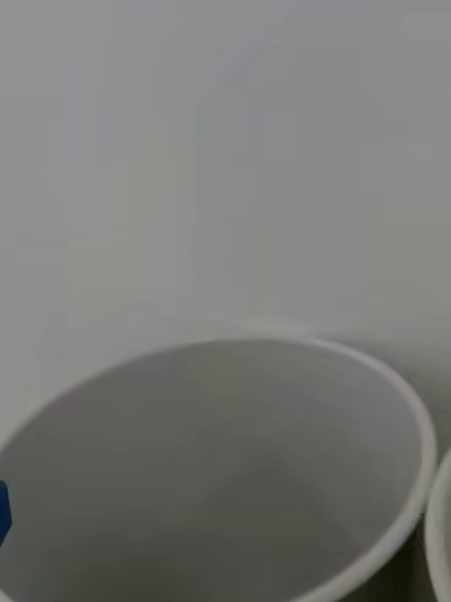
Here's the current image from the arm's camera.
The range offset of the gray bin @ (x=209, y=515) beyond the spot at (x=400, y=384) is 4 inches.
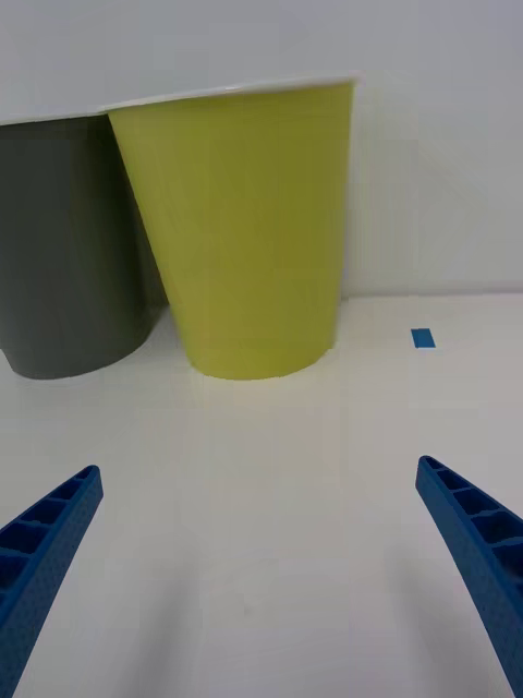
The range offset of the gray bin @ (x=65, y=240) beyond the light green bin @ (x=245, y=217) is 2 inches.
